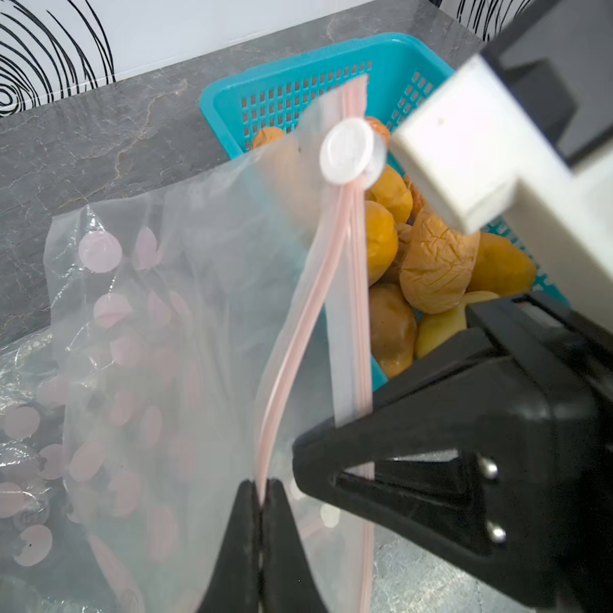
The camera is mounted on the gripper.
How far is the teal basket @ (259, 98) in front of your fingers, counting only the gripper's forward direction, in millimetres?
345 mm
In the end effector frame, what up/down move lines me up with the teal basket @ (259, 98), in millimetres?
Up: 110 mm
